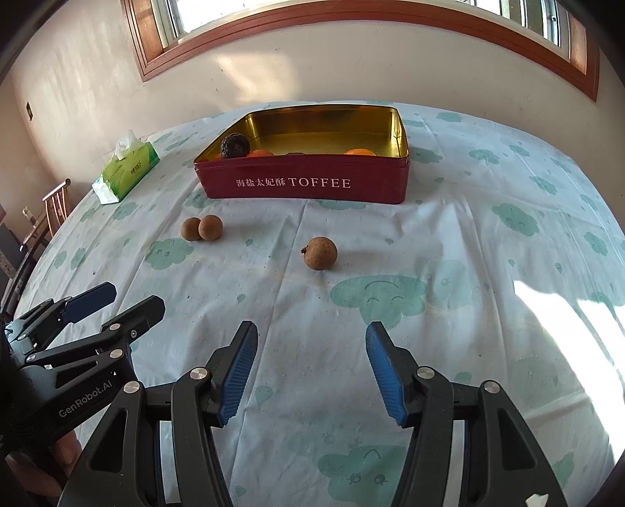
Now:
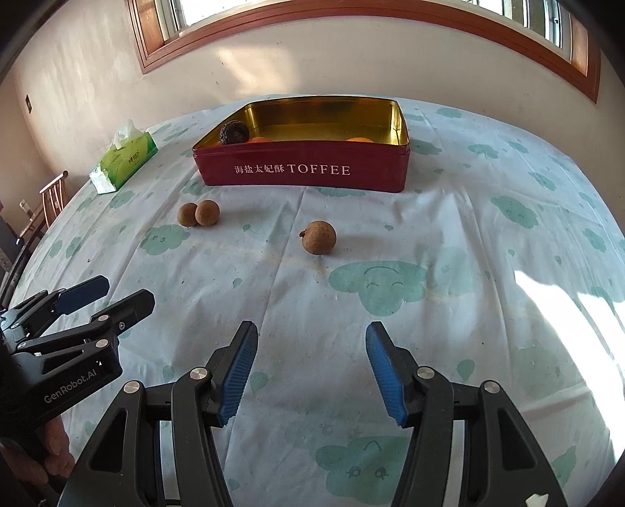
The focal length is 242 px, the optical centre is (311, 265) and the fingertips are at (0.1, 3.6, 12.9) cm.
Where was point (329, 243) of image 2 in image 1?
[330, 260]
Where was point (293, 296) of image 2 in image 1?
[295, 312]
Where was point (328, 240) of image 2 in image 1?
[329, 257]
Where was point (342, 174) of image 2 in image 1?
[343, 187]
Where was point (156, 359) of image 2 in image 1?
[163, 372]
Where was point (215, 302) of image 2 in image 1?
[220, 318]
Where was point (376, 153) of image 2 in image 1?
[376, 165]
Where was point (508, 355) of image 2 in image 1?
[506, 367]
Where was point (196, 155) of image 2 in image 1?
[198, 168]
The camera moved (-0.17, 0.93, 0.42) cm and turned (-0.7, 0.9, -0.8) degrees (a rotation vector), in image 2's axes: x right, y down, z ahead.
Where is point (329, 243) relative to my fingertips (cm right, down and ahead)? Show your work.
Same point in image 1: (330, 260)
Lens distortion: small
Without the rotation = (330, 260) rotated by (0.7, -0.9, 0.8) degrees = (326, 257)
Disparity in y = 257 - 243 = 14 px
Pixels from centre = 257 - 265 = -8 px
Depth = (focal length × move down - pixels from centre × move ahead) / disparity = (242 × 0.93 - (-8) × 0.42) / 14 = (225.06 - (-3.36)) / 14 = 228.42 / 14 = 16.3 cm
Right of the camera = (x - centre x) × depth / focal length = (329 - 311) × 16.3 / 242 = 1.2 cm
Down from the camera = (y - centre y) × depth / focal length = (243 - 265) × 16.3 / 242 = -1.5 cm
From the fingertips = (right, down, depth) - fingertips = (1.2, -1.5, 16.3) - (0.1, 3.6, 12.9) = (1.1, -5.1, 3.4) cm
Between the fingers? no
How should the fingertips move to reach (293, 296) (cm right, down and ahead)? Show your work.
Same point in image 1: (295, 312)
Lens distortion: small
Without the rotation = (295, 312) rotated by (0.7, -0.9, 0.8) degrees = (291, 309)
Disparity in y = 309 - 296 = 13 px
Pixels from centre = 309 - 265 = 44 px
Depth = (focal length × move down - pixels from centre × move ahead) / disparity = (242 × 0.93 - 44 × 0.42) / 13 = (225.06 - 18.48) / 13 = 206.58 / 13 = 15.9 cm
Right of the camera = (x - centre x) × depth / focal length = (293 - 311) × 15.9 / 242 = -1.2 cm
Down from the camera = (y - centre y) × depth / focal length = (296 - 265) × 15.9 / 242 = 2.0 cm
From the fingertips = (right, down, depth) - fingertips = (-1.2, 2.0, 15.9) - (0.1, 3.6, 12.9) = (-1.3, -1.6, 3.0) cm
Between the fingers? no
